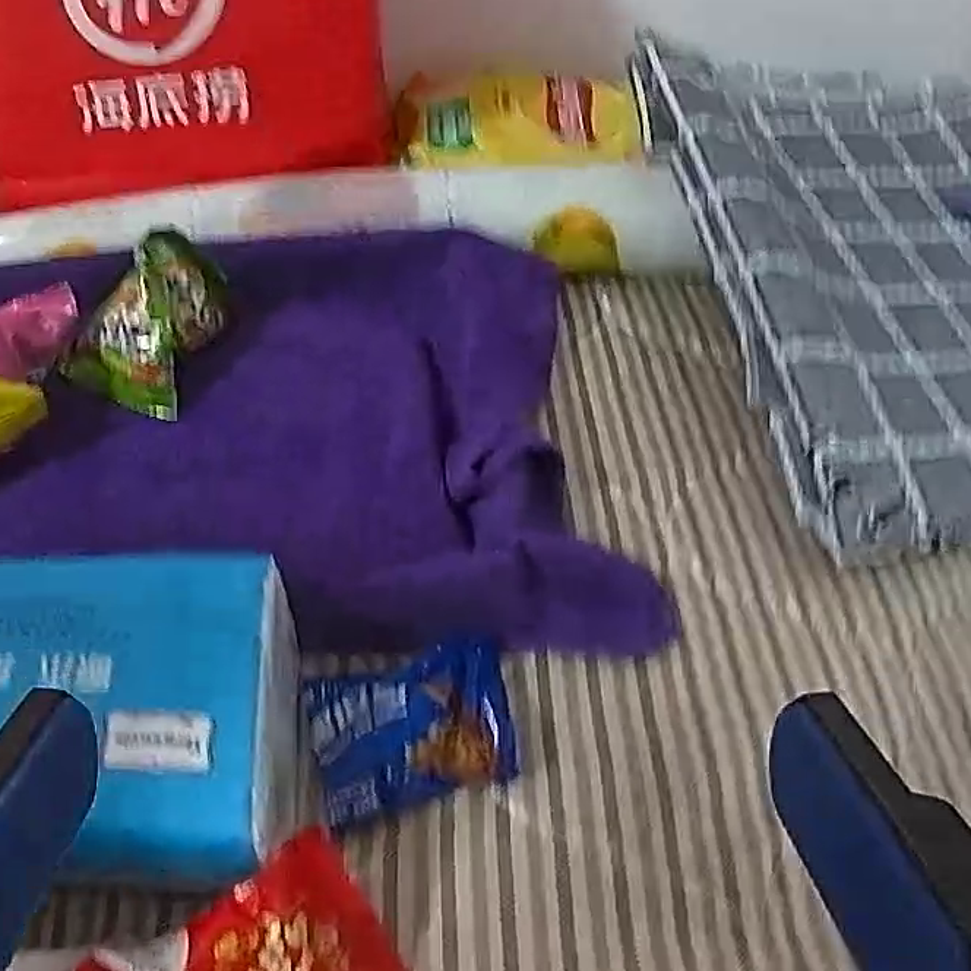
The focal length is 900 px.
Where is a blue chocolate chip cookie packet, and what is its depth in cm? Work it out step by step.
Location: (411, 734)
Edges: (316, 757), (508, 703)
Apparent size = √((508 − 316)² + (757 − 703)²) = 199 px
Actual size ≈ 5.8 cm
Depth = focal length × actual size ÷ apparent size = 900 × 5.8 ÷ 199 = 26.2 cm
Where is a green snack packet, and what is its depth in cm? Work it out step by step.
Location: (167, 306)
Edges: (115, 401), (195, 248)
Apparent size = √((195 − 115)² + (401 − 248)²) = 173 px
Actual size ≈ 7.5 cm
Depth = focal length × actual size ÷ apparent size = 900 × 7.5 ÷ 173 = 39.0 cm
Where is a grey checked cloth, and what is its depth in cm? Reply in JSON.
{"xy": [832, 193], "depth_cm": 40.8}
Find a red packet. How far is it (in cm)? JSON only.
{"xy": [288, 952], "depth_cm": 18.2}
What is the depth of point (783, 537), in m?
0.316
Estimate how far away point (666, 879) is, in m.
0.224
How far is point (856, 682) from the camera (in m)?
0.267
